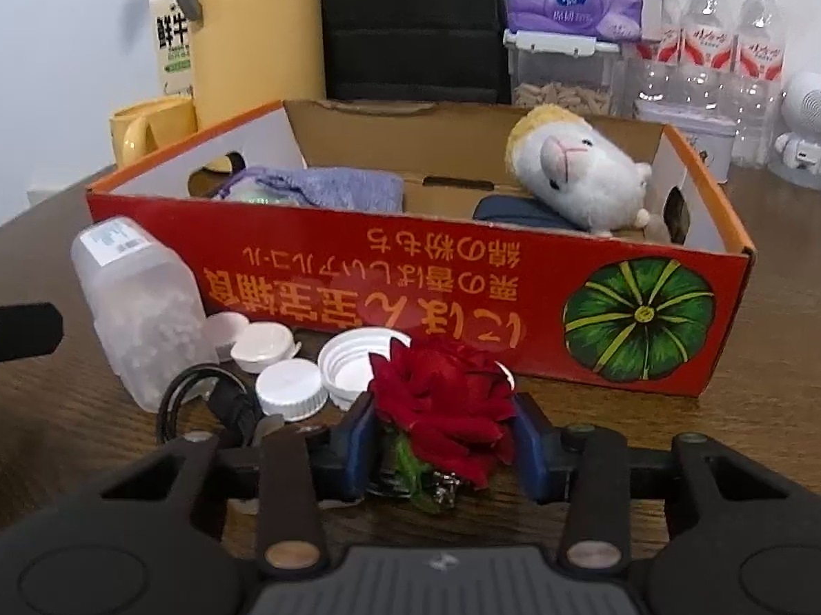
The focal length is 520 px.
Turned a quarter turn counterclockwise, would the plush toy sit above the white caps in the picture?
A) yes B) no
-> A
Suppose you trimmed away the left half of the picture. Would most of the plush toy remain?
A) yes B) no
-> A
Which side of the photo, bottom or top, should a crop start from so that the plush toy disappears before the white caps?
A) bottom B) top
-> B
